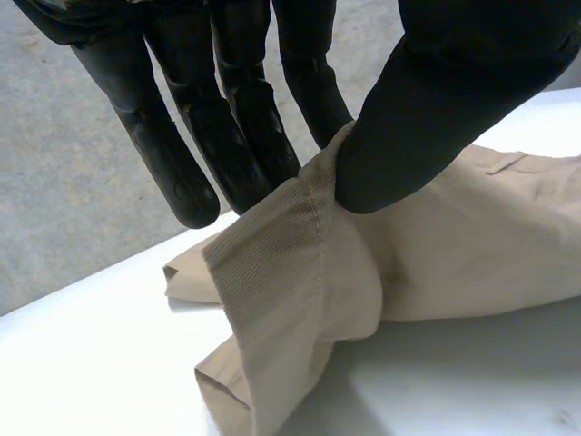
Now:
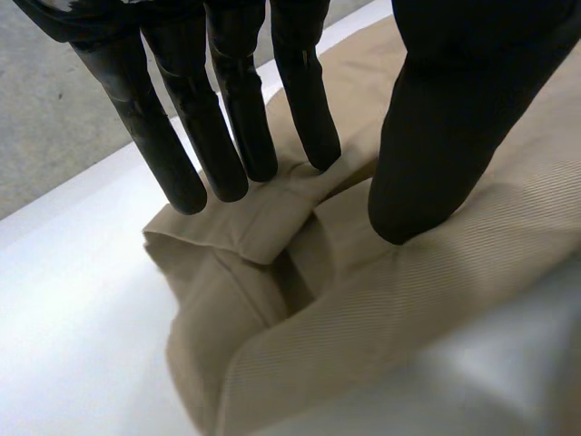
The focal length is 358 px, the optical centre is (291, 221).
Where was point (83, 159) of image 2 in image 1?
[146, 242]
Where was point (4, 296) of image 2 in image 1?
[85, 339]
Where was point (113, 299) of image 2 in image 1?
[150, 351]
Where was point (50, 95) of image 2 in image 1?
[134, 197]
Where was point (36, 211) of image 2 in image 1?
[107, 278]
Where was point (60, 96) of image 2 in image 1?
[140, 198]
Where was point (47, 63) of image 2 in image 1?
[137, 176]
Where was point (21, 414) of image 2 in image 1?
[94, 406]
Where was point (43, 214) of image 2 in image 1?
[112, 282]
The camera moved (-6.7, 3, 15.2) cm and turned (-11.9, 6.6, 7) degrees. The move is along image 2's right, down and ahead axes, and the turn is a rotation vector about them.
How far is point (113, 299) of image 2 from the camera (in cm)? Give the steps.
Match in image 1: (150, 351)
Lens distortion: small
Corrected for the turn = (150, 351) rotated by (11.9, -6.6, -7) degrees = (122, 294)
Disparity in x = 122 - 113 = 9 px, too small to triangulate
Depth: about 20.6 cm
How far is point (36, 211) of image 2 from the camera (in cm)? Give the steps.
Match in image 1: (107, 278)
Lens distortion: small
Corrected for the turn = (107, 278) rotated by (11.9, -6.6, -7) degrees = (60, 230)
Disparity in x = 60 - 36 = 24 px
Pixels from centre = 60 - 291 = -231 px
Depth = (focal length * move right - pixels from centre * move ahead) / disparity = (358 * (-6.7) - (-231) * 15.2) / 24 = (-2398.6 - (-3511.2)) / 24 = 1112.6 / 24 = 46.4 cm
